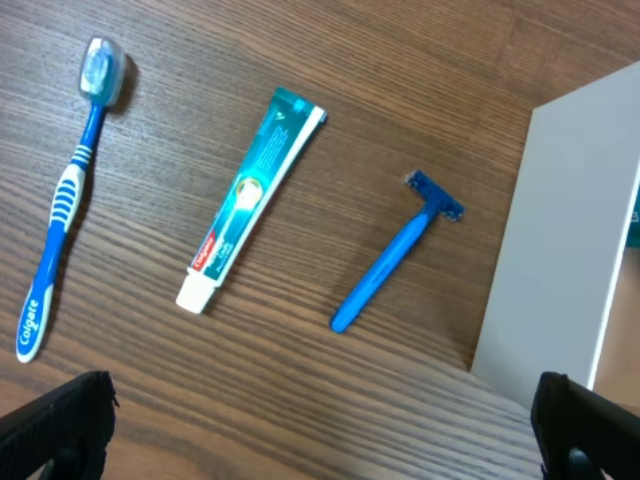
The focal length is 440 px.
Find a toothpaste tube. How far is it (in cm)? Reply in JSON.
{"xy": [293, 118], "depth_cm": 26.2}
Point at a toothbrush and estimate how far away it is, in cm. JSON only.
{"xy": [102, 67], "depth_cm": 23.5}
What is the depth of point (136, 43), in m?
0.257
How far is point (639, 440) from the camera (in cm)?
6.4
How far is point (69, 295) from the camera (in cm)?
25.3
